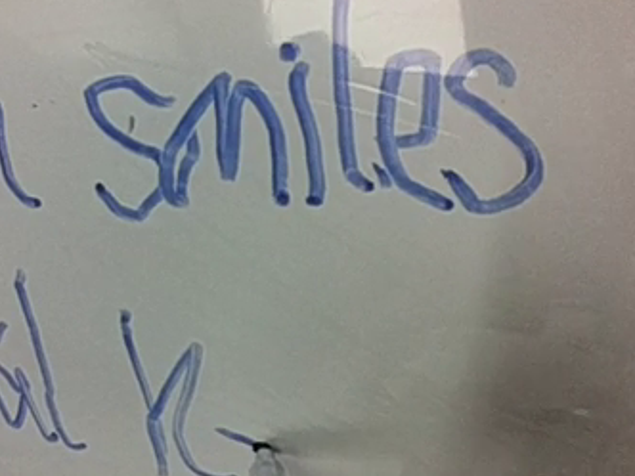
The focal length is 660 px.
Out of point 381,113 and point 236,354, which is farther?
point 236,354

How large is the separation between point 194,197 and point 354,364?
4.8 centimetres

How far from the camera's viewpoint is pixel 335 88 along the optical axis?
116 millimetres

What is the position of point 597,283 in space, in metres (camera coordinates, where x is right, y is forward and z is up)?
(0.052, 0.115, -0.008)

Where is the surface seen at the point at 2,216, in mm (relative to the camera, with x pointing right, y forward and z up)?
(-77, 150, 6)

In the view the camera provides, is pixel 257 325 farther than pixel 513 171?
Yes

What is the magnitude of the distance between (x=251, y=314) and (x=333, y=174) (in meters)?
0.04

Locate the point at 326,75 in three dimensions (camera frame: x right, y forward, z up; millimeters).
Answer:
(2, 116, 29)

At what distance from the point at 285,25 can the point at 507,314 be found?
6.8 centimetres

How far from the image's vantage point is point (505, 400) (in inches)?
5.08

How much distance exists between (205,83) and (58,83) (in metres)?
0.04

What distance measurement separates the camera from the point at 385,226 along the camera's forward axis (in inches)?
4.85

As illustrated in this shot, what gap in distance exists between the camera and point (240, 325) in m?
0.14

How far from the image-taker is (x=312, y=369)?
139mm

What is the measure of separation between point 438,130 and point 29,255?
102mm

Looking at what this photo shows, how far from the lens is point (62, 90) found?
132mm

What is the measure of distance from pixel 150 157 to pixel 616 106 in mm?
90

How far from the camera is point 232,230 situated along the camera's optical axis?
133 millimetres

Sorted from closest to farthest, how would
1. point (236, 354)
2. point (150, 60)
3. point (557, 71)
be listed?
point (557, 71), point (150, 60), point (236, 354)

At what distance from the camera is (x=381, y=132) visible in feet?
0.38

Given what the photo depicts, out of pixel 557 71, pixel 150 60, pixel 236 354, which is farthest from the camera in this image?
pixel 236 354

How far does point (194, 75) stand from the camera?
12.3 centimetres

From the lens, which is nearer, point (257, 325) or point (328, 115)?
point (328, 115)
